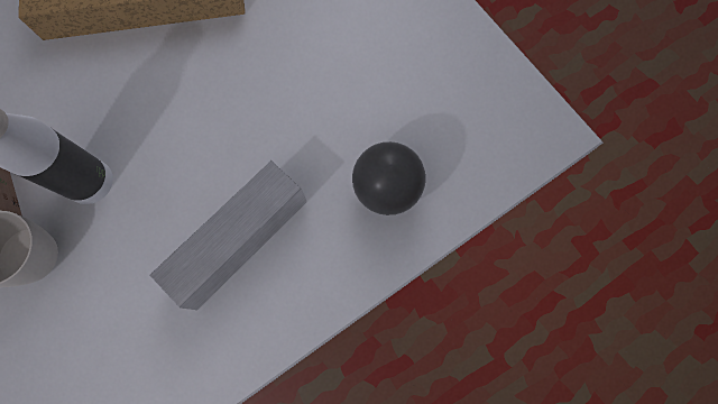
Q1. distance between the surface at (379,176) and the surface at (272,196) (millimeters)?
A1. 101

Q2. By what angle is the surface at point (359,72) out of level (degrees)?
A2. 0

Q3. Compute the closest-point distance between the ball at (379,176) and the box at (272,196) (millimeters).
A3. 47

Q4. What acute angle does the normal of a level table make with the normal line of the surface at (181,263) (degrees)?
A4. 0

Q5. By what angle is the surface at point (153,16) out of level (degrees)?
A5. 90

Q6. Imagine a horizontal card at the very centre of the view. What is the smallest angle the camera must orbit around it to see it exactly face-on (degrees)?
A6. 15

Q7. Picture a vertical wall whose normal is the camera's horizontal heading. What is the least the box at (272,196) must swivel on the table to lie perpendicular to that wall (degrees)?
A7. 44

